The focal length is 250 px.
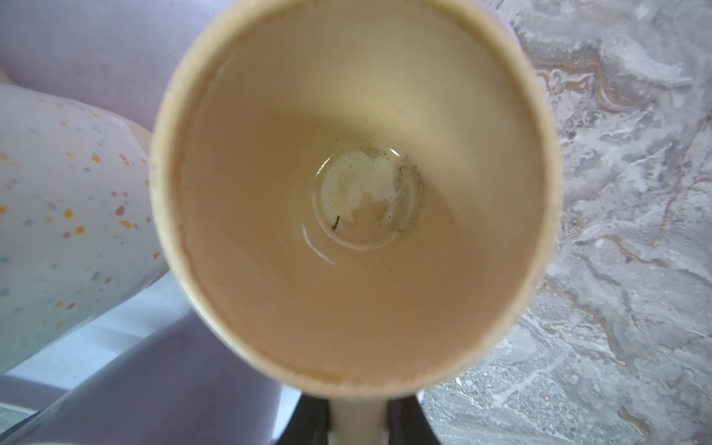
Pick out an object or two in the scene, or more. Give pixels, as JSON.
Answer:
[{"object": "beige cup", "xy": [358, 193]}]

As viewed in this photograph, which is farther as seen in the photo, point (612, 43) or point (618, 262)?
point (618, 262)

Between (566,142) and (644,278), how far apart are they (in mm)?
96

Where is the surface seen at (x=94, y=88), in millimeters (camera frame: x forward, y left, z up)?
(134, 142, 65)

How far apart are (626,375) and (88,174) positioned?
0.300 m

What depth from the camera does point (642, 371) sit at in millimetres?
165

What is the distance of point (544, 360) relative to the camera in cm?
16.4

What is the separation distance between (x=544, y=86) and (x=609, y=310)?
0.445ft

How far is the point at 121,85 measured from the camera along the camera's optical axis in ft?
0.439

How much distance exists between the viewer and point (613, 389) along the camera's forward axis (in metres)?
0.167

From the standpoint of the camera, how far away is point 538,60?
0.134 meters

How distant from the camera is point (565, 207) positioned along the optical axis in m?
0.147

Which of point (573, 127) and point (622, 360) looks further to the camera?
point (622, 360)

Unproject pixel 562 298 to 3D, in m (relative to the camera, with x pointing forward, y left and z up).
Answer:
(0.157, -0.129, -0.047)

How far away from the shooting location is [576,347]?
0.162 metres

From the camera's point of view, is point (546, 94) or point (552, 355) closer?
point (546, 94)

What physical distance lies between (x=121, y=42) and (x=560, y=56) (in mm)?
233

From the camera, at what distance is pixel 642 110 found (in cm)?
13.8
